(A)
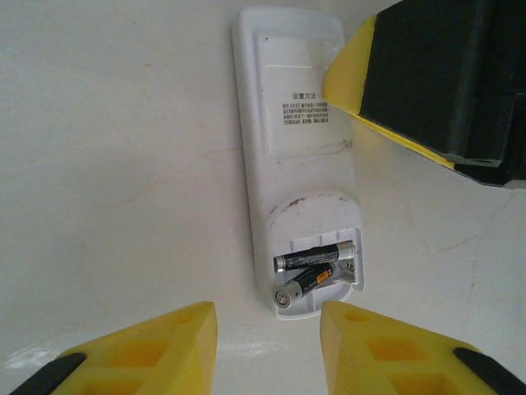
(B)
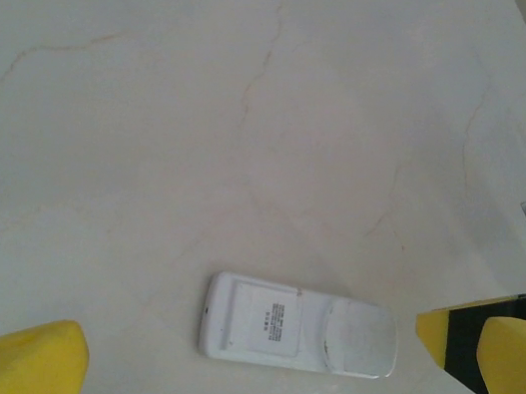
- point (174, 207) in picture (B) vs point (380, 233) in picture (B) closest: Point (174, 207) in picture (B).
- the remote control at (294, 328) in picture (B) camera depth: 27.4 cm.
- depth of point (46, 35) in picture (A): 12.1 cm.
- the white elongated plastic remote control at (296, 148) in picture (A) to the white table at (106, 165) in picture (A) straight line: 8.1 cm.
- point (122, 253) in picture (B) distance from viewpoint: 25.0 cm.
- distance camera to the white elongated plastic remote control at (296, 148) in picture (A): 14.7 cm.
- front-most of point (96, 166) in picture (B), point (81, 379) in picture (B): Point (81, 379) in picture (B).
